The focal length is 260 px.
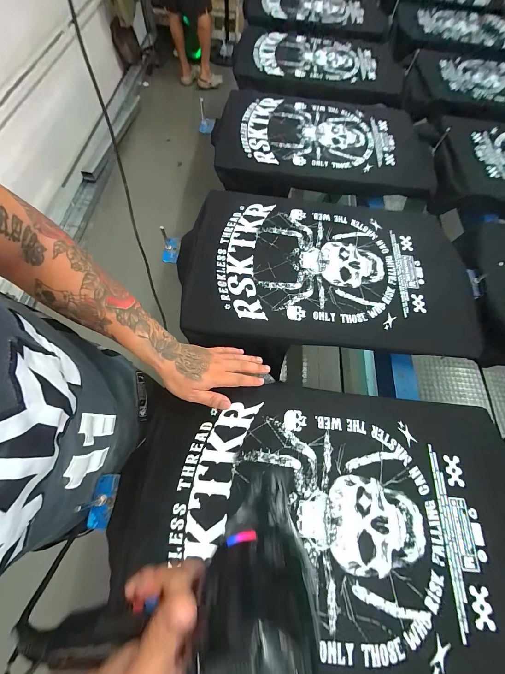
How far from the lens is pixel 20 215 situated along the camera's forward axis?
10.34 inches

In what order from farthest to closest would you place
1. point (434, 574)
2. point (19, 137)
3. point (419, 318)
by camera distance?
point (19, 137)
point (419, 318)
point (434, 574)

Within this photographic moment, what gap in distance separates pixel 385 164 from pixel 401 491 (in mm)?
886

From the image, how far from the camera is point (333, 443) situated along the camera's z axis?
0.45m

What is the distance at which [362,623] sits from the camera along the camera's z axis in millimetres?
355

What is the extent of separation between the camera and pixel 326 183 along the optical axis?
2.537 ft

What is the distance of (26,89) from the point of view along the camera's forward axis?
1.32 meters

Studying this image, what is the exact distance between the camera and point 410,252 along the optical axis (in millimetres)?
643

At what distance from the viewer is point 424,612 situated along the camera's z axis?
1.188 ft

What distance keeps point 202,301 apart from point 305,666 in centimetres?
50.1

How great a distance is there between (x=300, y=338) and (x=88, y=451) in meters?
0.40

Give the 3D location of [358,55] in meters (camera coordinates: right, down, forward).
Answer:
(0.441, -1.173, 1.085)

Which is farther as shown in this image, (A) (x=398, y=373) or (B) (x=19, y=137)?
(B) (x=19, y=137)

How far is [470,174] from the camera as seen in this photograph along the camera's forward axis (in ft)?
2.69

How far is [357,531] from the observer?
1.309 feet

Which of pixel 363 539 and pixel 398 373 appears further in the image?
pixel 398 373

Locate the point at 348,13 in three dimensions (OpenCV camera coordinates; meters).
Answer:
(0.452, -1.531, 1.231)

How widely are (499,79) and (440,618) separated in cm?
177.6

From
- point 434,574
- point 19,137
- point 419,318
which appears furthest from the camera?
point 19,137

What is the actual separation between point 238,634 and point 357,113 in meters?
1.24

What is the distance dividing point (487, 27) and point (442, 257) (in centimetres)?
174.7

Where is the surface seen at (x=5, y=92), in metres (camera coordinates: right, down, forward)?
(-1.228, -1.214, 1.295)
